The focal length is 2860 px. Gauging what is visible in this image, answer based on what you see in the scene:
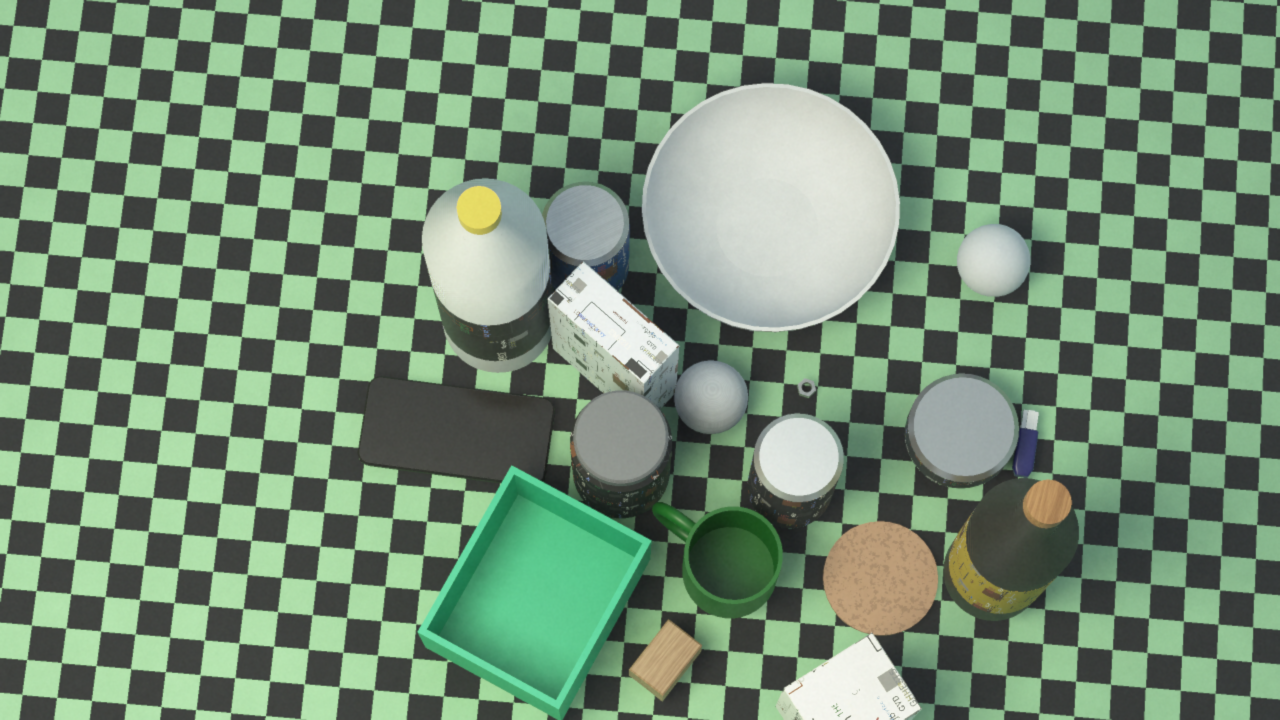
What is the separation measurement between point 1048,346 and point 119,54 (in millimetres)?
774

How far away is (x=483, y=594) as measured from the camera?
7.177 ft

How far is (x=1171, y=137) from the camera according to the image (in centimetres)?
227.6

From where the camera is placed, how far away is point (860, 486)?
7.253 ft

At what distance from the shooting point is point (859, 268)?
2.22 meters

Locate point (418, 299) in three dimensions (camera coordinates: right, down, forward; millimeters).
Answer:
(-174, -47, 2243)

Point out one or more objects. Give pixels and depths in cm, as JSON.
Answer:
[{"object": "box", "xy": [611, 338], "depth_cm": 207.3}, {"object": "bowl", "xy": [770, 207], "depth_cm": 225.7}]

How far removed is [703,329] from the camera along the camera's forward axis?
2239mm

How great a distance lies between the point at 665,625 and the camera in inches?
84.48

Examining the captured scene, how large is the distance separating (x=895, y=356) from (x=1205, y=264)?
25.7cm

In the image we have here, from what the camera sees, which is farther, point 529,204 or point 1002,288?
point 1002,288

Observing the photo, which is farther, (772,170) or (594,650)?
(772,170)

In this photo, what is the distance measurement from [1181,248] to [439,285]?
61.5cm

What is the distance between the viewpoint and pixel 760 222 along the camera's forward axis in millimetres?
2254

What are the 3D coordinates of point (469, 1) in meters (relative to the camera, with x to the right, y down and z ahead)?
(-0.137, -0.288, 2.299)

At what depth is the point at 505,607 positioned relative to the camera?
2.19m

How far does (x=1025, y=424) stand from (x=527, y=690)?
44.4cm
